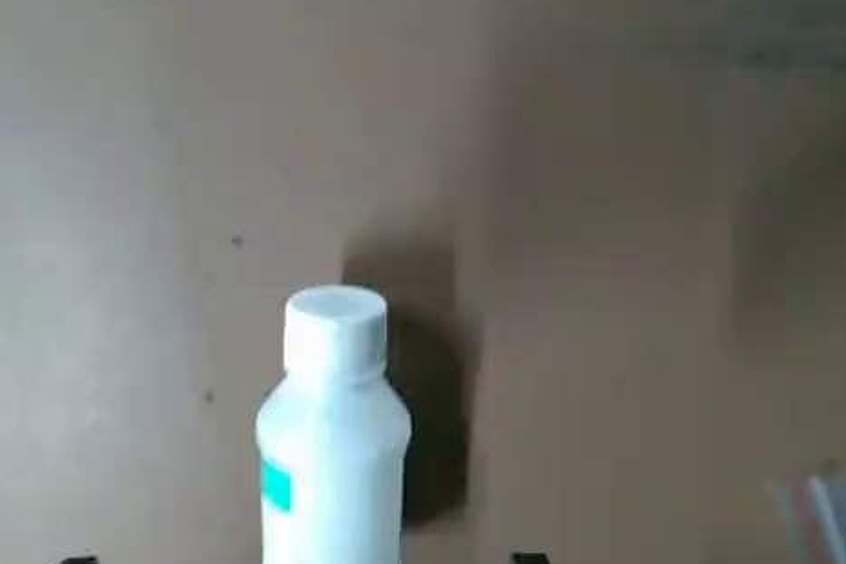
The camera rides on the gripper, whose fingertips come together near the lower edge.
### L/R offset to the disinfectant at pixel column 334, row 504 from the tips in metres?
I'd say 0.004 metres to the right.

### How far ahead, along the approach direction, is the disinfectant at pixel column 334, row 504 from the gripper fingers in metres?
Still 0.044 metres.

